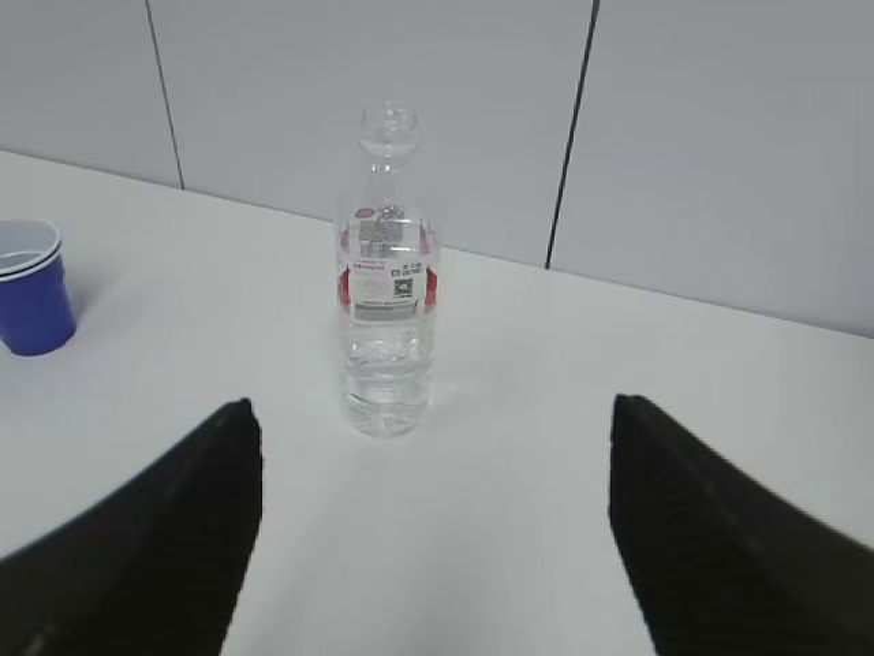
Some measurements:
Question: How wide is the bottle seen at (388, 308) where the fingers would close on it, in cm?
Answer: ~5.6 centimeters

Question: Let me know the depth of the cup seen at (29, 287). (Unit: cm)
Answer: ~48.4 centimeters

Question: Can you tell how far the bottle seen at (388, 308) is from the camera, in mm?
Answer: ~387 millimeters

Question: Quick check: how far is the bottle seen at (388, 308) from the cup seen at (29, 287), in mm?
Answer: ~282 millimeters

